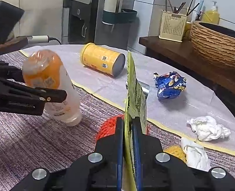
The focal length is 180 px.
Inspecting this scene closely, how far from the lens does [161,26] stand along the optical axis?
0.912 meters

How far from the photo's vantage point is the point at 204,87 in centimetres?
49.3

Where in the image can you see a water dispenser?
[85,16]

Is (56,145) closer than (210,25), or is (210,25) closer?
(56,145)

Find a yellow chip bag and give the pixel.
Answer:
(134, 80)

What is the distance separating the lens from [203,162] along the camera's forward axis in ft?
0.807

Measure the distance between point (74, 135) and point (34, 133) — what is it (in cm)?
7.4

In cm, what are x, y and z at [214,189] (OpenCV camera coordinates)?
(3.5, 3.6, 5.3)

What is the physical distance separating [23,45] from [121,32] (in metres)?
0.563

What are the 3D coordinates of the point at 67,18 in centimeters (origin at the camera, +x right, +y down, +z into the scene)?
(-34.5, -51.1, 110.3)

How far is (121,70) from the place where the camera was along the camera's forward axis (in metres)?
0.513

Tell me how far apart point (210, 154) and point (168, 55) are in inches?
23.09

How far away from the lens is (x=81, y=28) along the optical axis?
994 millimetres

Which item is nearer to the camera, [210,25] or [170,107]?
[170,107]

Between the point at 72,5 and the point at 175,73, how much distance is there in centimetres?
87.7

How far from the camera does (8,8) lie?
13.0 cm

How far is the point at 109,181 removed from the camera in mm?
66

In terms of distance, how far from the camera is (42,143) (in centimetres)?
28.1
